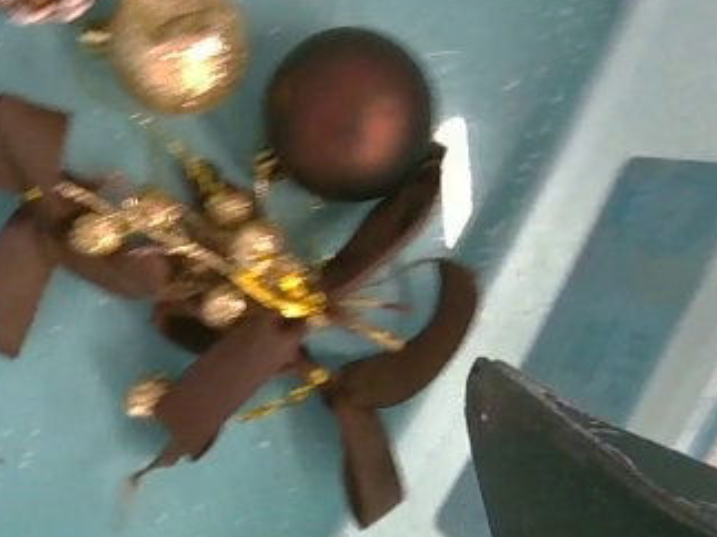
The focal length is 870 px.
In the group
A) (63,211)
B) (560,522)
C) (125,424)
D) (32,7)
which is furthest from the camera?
(125,424)

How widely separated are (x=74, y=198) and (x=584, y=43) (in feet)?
0.545

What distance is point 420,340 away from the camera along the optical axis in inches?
10.33

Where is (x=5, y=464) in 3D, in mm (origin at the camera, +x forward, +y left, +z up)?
(256, 110, -61)

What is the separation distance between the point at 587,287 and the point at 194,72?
128 mm

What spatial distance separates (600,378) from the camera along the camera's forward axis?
0.243 meters

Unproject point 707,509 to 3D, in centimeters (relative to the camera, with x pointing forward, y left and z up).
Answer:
(9.1, -3.4, -2.4)

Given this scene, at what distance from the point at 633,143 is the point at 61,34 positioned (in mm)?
184

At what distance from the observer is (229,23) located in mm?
225

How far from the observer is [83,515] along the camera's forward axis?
0.266 meters

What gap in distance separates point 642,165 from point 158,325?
0.147 metres

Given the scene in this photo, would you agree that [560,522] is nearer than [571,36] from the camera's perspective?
Yes

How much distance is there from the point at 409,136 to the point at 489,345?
86 mm

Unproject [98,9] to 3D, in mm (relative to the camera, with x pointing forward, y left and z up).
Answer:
(244, 75, 75)

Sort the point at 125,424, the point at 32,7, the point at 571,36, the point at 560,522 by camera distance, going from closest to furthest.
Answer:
the point at 560,522 < the point at 32,7 < the point at 125,424 < the point at 571,36

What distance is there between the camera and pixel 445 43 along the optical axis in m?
0.274

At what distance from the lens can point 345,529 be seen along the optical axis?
0.288 metres

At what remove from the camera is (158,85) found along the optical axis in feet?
0.726

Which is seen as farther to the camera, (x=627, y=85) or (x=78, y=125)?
(x=627, y=85)

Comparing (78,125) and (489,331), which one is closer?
(78,125)

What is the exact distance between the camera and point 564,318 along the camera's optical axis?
26.5 cm

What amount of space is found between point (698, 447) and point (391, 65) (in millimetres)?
122

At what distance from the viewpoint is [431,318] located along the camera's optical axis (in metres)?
0.264
